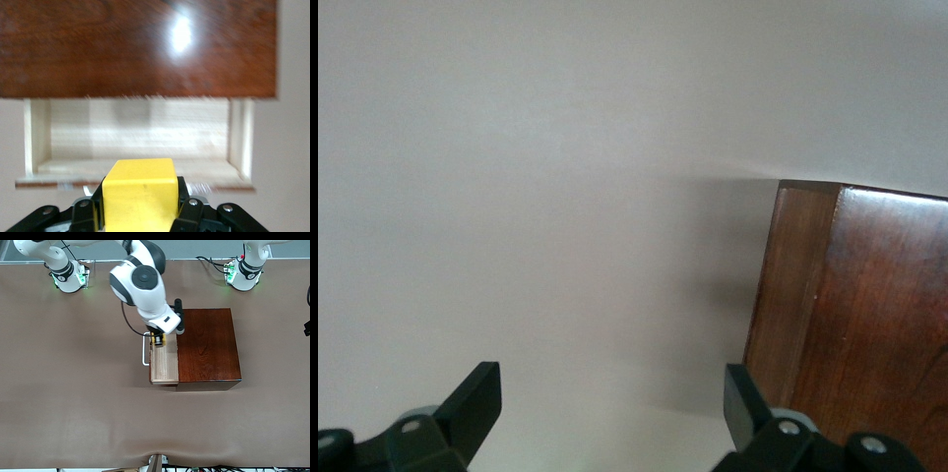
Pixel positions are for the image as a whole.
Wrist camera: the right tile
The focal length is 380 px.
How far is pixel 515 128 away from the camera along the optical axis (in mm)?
588

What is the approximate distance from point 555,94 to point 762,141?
318 mm

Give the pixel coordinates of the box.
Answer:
(869,325)

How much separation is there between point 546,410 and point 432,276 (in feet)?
0.996

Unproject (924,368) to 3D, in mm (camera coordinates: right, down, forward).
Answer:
(289, 128, 379)

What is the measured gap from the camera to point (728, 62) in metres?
0.545

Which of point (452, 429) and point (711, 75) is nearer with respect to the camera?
point (452, 429)

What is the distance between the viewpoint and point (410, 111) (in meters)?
0.598

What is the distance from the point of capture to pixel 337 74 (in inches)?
23.56

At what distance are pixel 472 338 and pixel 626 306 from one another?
277mm

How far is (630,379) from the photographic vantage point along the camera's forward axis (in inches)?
25.24

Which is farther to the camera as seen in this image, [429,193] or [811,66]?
[429,193]

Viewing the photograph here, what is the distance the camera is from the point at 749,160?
0.564 meters

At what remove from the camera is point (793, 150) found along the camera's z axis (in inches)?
21.91

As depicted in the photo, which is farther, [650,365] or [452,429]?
[650,365]

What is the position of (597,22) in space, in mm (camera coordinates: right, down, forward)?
(-55, -318, 551)

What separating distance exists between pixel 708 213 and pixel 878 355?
11.40 inches

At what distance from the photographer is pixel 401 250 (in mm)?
639
